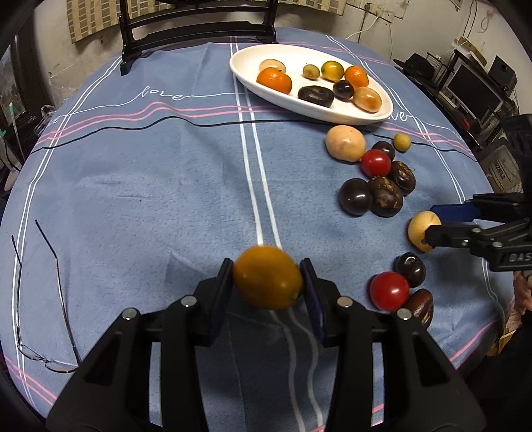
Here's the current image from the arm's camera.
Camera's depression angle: 61 degrees
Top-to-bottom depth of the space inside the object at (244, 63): 0.028 m
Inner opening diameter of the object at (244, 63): 0.244 m
